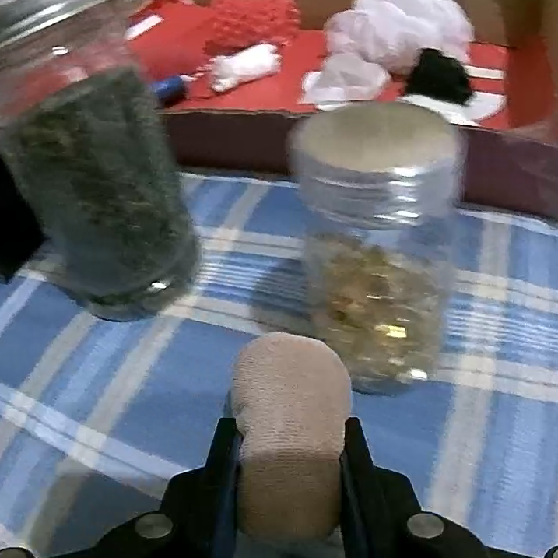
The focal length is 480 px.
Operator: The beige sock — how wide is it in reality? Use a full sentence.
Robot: For the beige sock, the width is 0.022m.
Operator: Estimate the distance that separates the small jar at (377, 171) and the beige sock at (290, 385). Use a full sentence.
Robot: The actual distance between the small jar at (377, 171) and the beige sock at (290, 385) is close to 0.051m.
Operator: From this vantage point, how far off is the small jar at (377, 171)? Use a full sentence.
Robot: Measured from the camera, the small jar at (377, 171) is 0.095m away.
